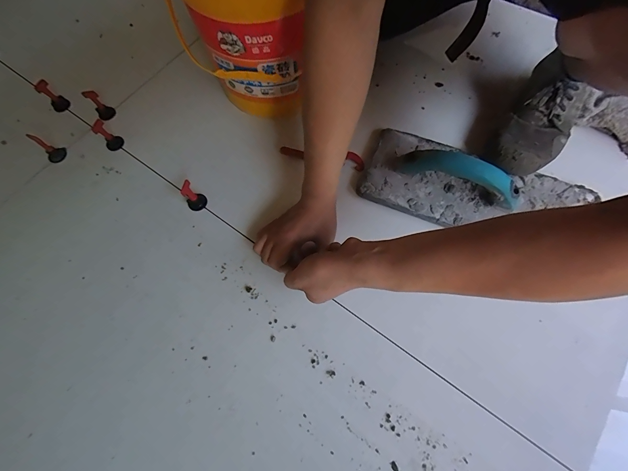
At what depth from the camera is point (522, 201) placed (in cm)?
46.1

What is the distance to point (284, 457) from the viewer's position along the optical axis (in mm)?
365

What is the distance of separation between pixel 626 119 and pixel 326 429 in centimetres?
66.3

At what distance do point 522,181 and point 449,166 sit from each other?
0.465ft

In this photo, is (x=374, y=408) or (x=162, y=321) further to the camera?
(x=162, y=321)

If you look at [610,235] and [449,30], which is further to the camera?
[449,30]

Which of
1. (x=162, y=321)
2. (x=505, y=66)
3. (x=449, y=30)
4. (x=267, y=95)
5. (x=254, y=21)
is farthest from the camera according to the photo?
(x=449, y=30)

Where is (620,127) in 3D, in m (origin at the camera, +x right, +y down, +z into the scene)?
(0.503, -0.177, 0.491)

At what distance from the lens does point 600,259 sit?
205mm

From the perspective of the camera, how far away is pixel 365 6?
0.30 m

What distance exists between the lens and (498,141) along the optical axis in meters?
0.47

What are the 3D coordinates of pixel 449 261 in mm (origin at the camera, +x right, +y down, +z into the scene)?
(118, 23, 259)

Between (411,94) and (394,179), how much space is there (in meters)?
0.20

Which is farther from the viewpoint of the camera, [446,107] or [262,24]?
[446,107]

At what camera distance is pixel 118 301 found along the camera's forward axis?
0.44m

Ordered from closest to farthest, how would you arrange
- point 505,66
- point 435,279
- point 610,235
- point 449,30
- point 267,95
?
point 610,235
point 435,279
point 267,95
point 505,66
point 449,30

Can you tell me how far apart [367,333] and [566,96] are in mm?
464

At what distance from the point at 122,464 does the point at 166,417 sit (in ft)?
0.23

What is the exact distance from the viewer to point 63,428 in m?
0.39

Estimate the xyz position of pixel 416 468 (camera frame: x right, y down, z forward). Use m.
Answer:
(0.123, 0.280, 0.357)

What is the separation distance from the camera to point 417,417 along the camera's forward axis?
14.75 inches

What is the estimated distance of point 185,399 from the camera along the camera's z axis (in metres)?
0.39

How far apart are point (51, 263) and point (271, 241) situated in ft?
1.17
